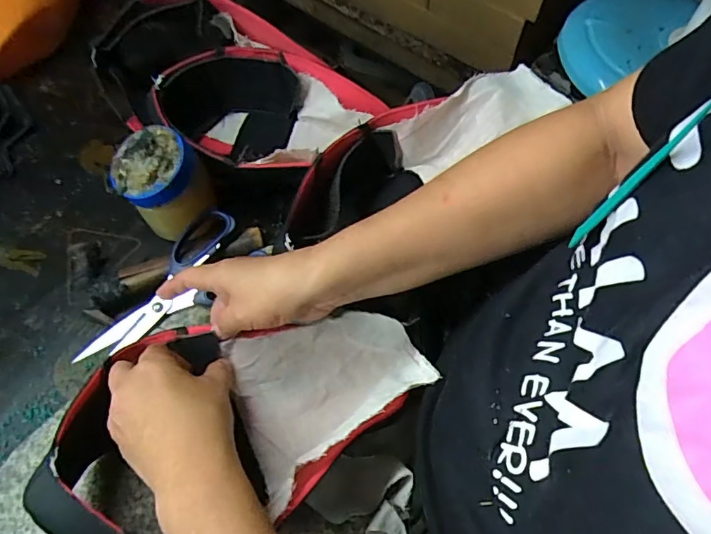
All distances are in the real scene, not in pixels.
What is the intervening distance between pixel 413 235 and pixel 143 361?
7.86 inches

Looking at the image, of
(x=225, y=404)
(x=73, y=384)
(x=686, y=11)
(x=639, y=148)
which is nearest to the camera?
(x=639, y=148)

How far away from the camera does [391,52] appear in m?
1.187

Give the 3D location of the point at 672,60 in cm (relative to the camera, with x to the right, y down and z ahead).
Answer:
(16.7, -10.8, 26.6)

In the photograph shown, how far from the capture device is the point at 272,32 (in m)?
0.540

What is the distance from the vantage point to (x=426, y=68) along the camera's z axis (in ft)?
3.861

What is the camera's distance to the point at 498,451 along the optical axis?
9.99 inches

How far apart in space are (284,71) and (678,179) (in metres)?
0.469

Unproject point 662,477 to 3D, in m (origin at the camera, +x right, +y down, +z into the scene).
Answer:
(0.094, 0.065, 0.155)

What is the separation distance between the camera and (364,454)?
0.406 m

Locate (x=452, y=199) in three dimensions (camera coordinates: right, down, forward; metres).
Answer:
(0.064, -0.044, 0.329)

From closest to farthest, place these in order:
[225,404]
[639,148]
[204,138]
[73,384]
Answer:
[639,148] → [225,404] → [73,384] → [204,138]

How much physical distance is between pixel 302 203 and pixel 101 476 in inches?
10.71

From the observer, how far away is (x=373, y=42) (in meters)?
1.217

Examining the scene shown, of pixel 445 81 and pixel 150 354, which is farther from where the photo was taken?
pixel 445 81

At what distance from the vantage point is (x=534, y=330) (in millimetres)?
280

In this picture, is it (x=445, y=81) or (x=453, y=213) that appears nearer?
(x=453, y=213)

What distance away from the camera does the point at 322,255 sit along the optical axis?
347mm

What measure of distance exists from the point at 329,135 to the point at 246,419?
327 mm

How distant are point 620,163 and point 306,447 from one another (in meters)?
0.297

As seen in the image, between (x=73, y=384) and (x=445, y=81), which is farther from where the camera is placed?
(x=445, y=81)

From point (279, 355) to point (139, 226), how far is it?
236mm

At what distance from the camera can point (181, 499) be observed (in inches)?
10.79
